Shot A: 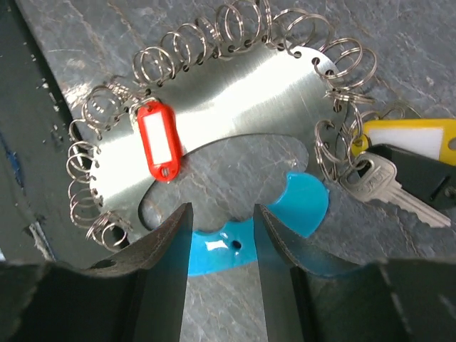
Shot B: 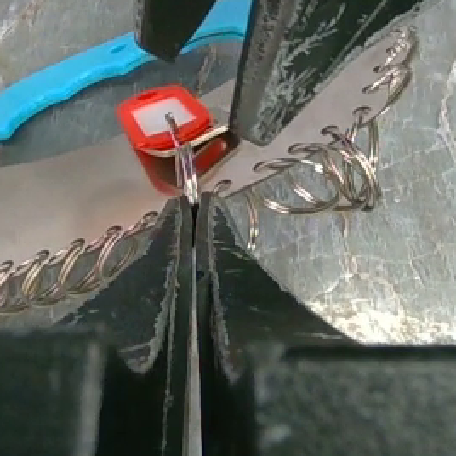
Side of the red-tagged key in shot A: left.
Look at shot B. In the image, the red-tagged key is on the left.
